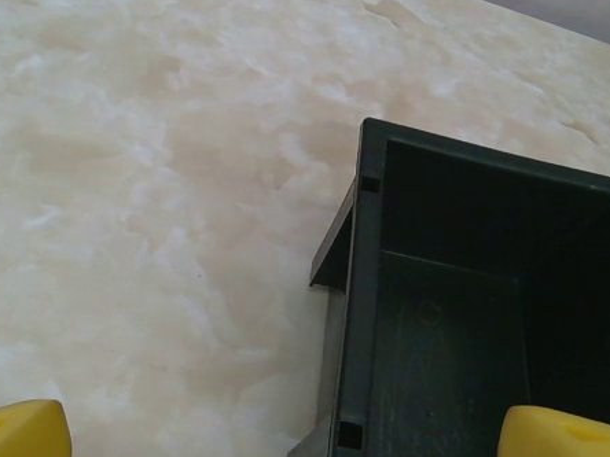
Q1. How much does the wrist need to advance for the fingertips to be even with the black plastic bin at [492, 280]? Use a full sentence.
A1. To be level with the black plastic bin, the gripper must still advance 17.1 cm.

Q2. lateral offset of the black plastic bin from the gripper fingers? Use a full sentence.
A2. The left/right gap between the gripper fingers and the black plastic bin measures 10.7 cm right.

